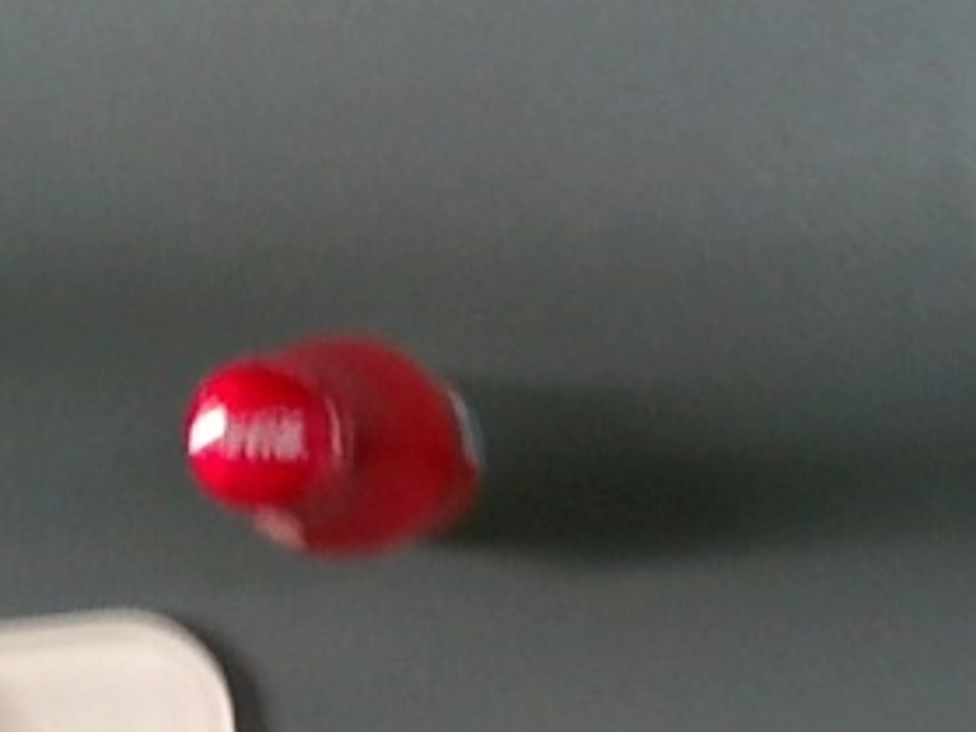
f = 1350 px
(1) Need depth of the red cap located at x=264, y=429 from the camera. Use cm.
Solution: Somewhere near 24.6 cm.
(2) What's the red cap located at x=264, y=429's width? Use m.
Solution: 0.028 m
